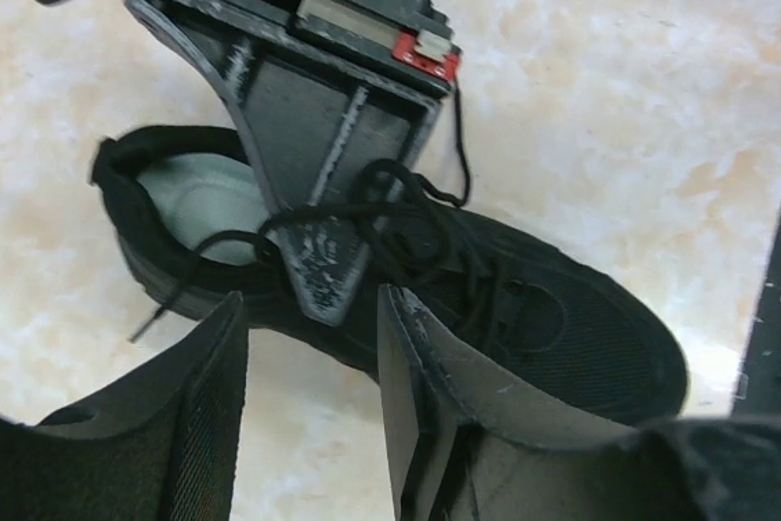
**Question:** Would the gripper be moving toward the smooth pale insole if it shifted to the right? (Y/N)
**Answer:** N

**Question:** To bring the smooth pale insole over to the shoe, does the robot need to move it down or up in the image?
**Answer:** down

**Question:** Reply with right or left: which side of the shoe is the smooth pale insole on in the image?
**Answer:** left

